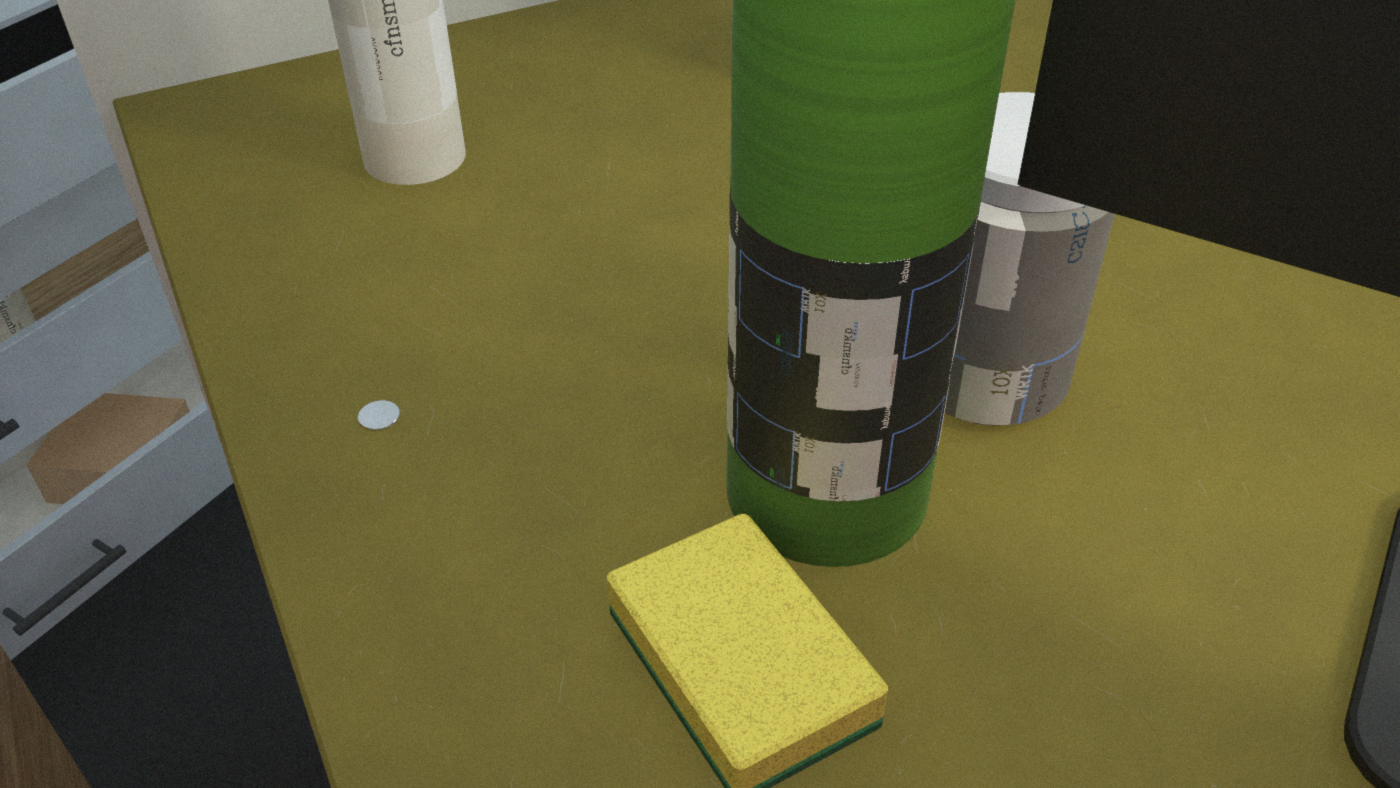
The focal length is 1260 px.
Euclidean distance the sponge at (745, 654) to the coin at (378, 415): 22.5 cm.
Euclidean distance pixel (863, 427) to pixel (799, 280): 7.0 cm.
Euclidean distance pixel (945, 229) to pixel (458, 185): 38.9 cm.
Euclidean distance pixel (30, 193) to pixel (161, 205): 55.0 cm.
